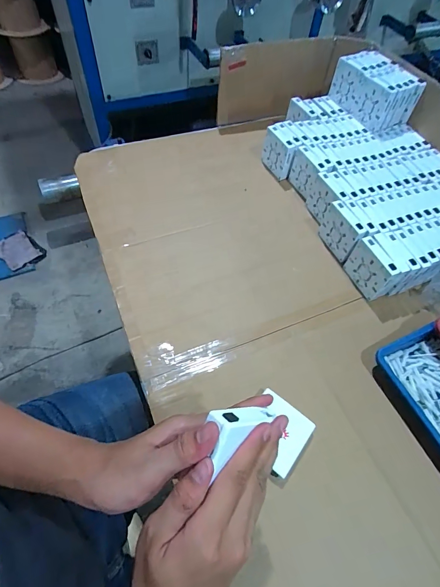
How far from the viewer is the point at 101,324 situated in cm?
132.9

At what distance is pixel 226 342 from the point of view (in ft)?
1.795

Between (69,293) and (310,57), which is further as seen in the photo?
(69,293)

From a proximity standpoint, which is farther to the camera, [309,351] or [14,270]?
[14,270]

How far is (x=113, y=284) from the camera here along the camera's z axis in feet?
1.919

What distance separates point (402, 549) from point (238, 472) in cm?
33.3

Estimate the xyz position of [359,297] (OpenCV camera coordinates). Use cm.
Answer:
(25.7, 0.7, 61.0)

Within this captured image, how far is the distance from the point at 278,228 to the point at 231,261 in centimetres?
13.3

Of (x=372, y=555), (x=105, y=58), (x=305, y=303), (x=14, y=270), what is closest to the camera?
(x=372, y=555)

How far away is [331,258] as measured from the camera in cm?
66.2

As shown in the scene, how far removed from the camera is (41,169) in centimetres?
181.1

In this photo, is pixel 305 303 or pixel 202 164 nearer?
pixel 305 303

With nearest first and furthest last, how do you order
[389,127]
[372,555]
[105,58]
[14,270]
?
[372,555]
[389,127]
[105,58]
[14,270]

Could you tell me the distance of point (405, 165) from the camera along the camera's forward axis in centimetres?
68.6

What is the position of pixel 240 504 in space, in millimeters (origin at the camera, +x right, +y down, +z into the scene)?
(15, 157, 246)

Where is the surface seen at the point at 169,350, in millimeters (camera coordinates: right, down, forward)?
(-81, 91, 532)

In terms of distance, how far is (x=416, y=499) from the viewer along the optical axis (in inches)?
17.80

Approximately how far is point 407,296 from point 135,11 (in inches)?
52.51

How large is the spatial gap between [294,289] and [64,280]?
1157 millimetres

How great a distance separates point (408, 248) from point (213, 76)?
122.2 centimetres

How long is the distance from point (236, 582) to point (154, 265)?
0.480 m

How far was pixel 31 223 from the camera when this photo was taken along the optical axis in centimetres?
162.9

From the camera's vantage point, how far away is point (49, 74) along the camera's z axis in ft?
7.407
